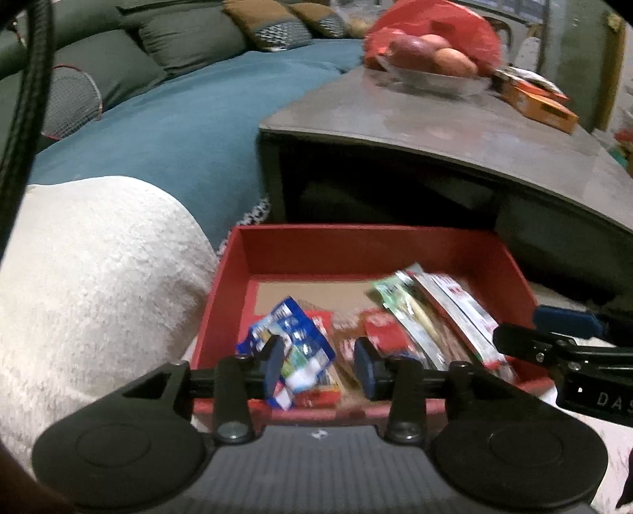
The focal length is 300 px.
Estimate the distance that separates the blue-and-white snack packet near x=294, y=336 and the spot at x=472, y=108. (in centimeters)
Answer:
45 cm
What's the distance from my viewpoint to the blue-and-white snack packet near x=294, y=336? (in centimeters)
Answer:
23 cm
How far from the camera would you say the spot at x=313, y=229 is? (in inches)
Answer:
11 in
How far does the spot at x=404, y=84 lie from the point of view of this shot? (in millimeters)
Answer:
463 mm
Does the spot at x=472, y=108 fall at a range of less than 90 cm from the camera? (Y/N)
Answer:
Y
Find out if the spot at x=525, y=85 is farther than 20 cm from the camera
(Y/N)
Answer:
Y
